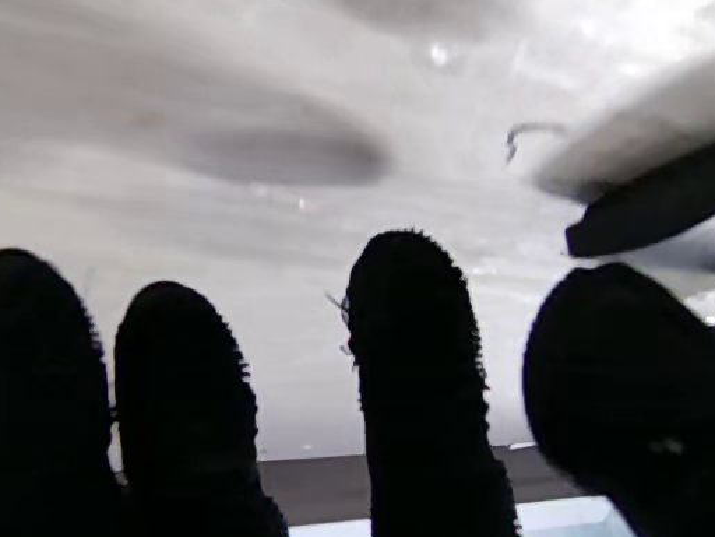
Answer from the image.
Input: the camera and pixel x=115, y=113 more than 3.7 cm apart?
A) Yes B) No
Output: A
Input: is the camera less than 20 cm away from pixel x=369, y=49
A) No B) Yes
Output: B
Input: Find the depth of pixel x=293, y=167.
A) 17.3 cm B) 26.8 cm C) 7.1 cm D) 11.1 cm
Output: D
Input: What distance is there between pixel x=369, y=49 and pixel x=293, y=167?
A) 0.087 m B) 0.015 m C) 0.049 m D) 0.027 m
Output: D
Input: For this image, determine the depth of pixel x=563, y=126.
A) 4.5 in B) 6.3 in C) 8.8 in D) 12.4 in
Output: A
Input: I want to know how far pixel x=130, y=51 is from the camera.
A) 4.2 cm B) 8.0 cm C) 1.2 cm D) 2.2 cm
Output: B
